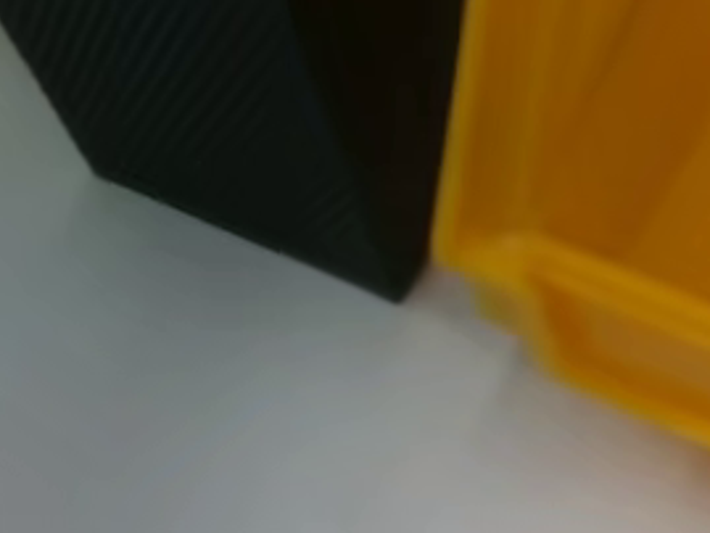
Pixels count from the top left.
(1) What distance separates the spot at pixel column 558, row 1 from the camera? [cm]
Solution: 21.8 centimeters, roughly.
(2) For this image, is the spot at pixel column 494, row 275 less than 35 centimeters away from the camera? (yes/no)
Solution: Yes.
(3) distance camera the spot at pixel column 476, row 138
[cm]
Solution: Roughly 23.6 centimeters from the viewpoint.
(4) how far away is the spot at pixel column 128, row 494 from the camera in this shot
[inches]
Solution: That's 11.6 inches.
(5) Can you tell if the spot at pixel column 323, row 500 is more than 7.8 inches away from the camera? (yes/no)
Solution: Yes.
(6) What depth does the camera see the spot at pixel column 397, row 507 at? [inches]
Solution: 11.3 inches or so.
